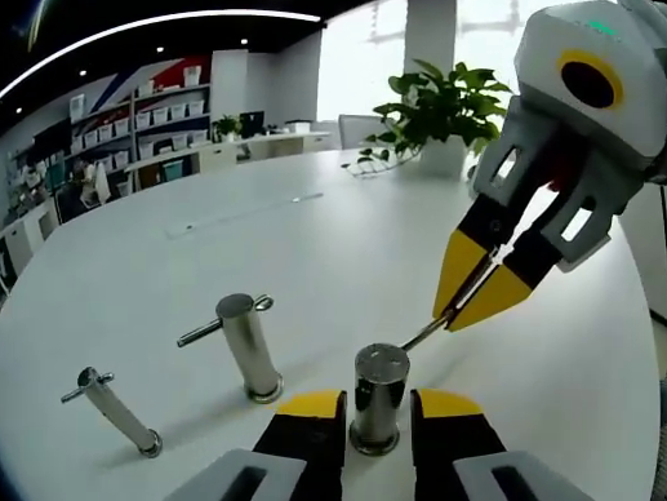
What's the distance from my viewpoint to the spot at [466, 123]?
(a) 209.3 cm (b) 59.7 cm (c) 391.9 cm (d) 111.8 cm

(b) 59.7 cm

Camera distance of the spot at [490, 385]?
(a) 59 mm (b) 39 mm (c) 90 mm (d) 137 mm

(d) 137 mm

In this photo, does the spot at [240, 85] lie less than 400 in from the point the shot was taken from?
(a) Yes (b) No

(a) Yes

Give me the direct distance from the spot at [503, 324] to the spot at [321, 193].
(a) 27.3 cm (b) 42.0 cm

(b) 42.0 cm

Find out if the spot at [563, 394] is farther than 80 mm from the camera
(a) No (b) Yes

(b) Yes

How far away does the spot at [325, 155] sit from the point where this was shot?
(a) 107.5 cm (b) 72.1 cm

(a) 107.5 cm

